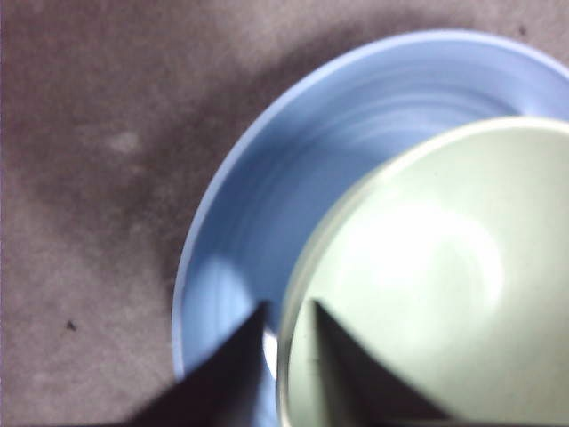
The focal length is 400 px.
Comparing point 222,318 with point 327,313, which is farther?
point 222,318

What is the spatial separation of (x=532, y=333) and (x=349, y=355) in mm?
114

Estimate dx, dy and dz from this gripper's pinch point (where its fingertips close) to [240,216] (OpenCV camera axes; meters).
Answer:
(-0.019, -0.029, 0.021)

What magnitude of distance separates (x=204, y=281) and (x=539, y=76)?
0.15 metres

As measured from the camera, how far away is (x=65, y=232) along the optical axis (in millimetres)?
146

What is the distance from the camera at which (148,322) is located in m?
0.16

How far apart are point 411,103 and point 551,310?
0.10 meters

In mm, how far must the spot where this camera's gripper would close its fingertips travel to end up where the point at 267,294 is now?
36

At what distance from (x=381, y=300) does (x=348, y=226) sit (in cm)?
3.7

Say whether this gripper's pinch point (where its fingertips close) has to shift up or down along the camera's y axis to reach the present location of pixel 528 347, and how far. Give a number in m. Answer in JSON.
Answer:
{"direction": "down", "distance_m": 0.023}

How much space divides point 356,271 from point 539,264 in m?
0.07

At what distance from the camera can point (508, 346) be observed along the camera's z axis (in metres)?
0.16

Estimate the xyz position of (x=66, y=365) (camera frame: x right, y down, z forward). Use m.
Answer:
(-0.084, 0.056, 0.151)

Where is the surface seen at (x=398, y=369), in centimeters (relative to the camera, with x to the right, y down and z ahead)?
(4.4, 6.4, 16.8)

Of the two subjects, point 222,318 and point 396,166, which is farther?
point 222,318

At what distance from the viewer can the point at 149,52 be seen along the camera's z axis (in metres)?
0.15

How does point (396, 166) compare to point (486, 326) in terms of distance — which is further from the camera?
point (486, 326)

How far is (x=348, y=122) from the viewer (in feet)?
0.51

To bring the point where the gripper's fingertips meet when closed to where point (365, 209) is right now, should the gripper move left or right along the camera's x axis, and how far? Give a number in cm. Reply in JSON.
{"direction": "right", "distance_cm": 2.7}

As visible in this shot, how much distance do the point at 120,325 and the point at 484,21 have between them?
0.19m

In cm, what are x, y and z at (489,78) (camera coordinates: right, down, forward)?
(7.7, -5.2, 15.7)

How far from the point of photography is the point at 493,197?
0.16m

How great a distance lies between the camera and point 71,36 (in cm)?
14.0

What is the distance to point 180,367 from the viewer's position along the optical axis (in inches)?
5.30

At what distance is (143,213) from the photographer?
0.15 meters
